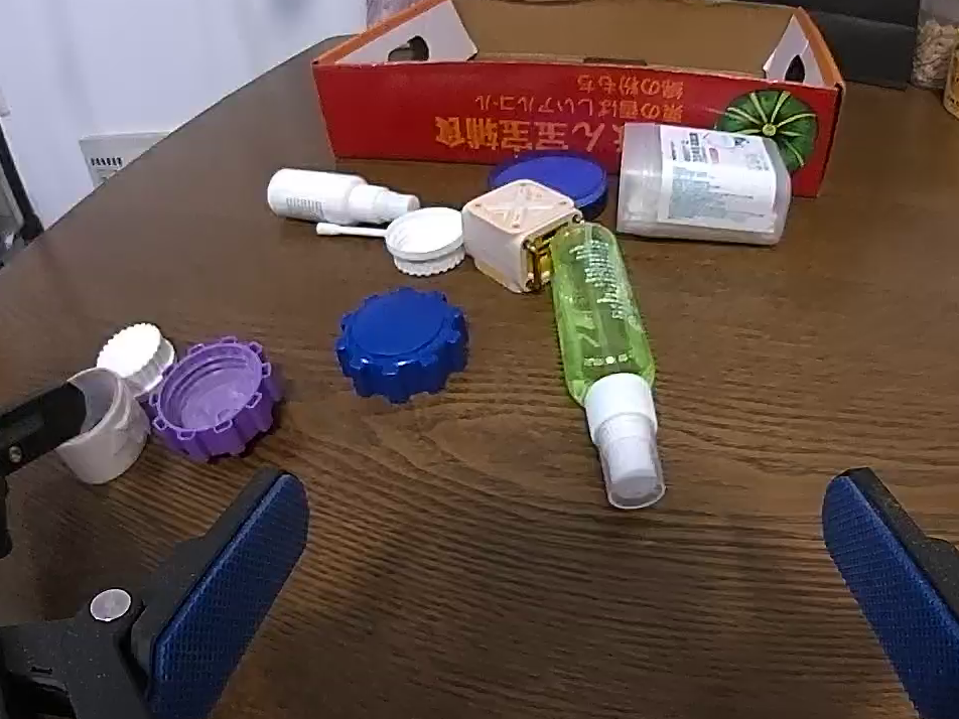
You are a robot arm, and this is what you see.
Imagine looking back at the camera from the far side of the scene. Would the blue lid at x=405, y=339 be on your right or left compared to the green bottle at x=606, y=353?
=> right
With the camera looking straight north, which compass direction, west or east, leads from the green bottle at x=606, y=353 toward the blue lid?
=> west
